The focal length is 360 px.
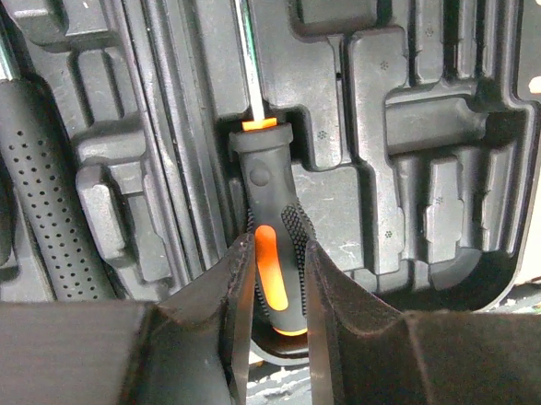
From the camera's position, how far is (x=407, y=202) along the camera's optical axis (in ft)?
0.538

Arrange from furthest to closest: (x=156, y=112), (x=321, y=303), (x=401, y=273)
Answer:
(x=401, y=273) → (x=156, y=112) → (x=321, y=303)

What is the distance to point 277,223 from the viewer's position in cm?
13.5

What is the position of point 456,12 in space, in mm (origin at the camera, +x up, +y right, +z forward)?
(75, 73, 137)

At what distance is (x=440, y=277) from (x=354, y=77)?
0.384ft

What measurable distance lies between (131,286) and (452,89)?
0.162 meters

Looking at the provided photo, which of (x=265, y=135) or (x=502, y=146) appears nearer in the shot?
(x=265, y=135)

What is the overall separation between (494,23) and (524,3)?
12 mm

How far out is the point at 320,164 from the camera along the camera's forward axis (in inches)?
5.74

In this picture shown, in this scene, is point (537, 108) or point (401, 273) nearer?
point (537, 108)

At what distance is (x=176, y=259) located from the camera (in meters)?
0.149

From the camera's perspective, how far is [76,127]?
5.71 inches

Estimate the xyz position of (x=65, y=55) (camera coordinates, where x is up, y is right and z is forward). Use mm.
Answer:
(55, -77, 137)

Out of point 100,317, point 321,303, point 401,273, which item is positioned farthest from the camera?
point 401,273

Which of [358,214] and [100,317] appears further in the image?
[358,214]

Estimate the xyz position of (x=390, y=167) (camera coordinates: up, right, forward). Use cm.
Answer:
(1.5, 5.1, 15.3)

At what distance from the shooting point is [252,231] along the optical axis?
0.454 feet

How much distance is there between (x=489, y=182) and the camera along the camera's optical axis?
0.161 m

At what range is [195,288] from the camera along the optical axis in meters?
0.086

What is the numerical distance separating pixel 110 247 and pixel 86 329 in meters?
0.123

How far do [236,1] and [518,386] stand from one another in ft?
0.418

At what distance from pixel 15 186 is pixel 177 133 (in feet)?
0.224

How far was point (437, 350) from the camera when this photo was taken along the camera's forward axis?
31 mm
